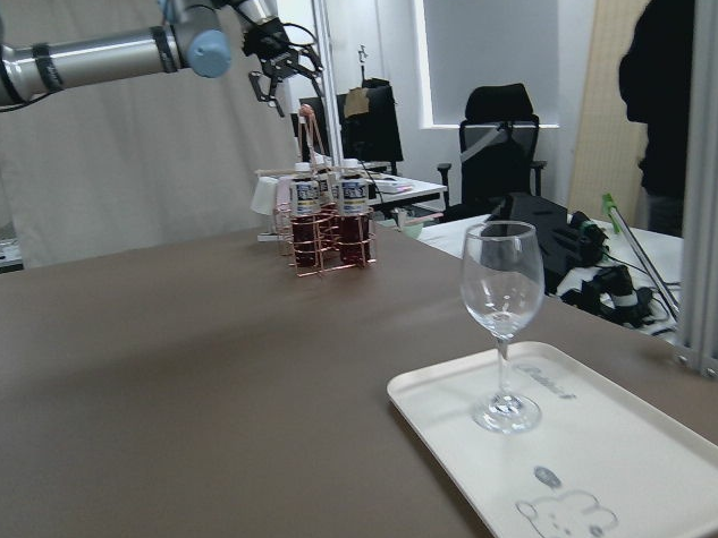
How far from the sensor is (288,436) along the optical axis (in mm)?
554

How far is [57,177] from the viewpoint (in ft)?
6.117

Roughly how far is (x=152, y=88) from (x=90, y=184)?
0.416m

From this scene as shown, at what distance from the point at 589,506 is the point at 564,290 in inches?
29.03

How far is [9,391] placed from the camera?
0.717m

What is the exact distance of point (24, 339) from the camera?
2.960 feet

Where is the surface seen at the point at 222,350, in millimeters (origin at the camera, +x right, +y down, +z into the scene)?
(-200, 120, 773)

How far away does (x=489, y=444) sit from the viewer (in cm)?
50.6

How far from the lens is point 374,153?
2.432 meters

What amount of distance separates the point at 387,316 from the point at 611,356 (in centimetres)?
32.5

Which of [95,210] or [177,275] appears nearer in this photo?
[177,275]

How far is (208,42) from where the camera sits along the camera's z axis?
885mm

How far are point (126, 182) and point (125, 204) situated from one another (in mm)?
81

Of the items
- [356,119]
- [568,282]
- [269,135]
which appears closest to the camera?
[568,282]

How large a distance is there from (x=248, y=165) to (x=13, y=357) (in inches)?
54.66

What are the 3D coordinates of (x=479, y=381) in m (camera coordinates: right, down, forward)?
(0.141, 0.132, 0.617)

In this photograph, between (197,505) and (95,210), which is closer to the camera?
(197,505)

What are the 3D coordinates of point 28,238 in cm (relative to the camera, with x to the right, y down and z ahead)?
(-117.3, -10.9, 185.9)

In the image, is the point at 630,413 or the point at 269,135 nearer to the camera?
the point at 630,413

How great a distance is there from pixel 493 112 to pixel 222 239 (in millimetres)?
2460

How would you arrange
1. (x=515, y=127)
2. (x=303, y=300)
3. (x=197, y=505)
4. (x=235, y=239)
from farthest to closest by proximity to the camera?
(x=515, y=127) > (x=235, y=239) > (x=303, y=300) > (x=197, y=505)

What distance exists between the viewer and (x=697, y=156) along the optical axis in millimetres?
528

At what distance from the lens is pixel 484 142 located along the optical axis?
3.402m
